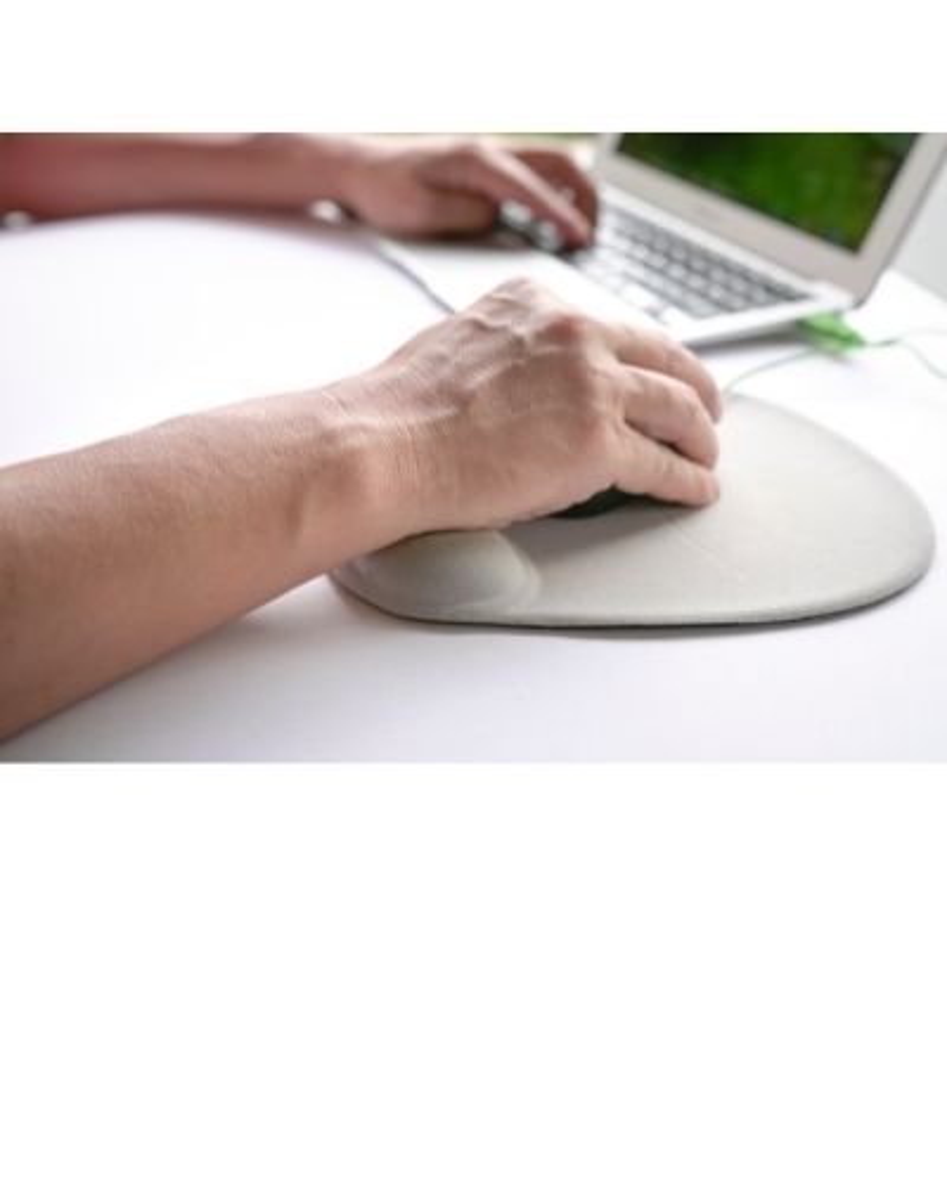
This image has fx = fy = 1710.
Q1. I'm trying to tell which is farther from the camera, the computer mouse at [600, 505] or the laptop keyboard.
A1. the laptop keyboard

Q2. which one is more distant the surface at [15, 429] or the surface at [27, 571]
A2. the surface at [15, 429]

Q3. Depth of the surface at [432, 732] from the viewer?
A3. 0.764 m

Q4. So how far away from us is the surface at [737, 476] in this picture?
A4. 0.903 m

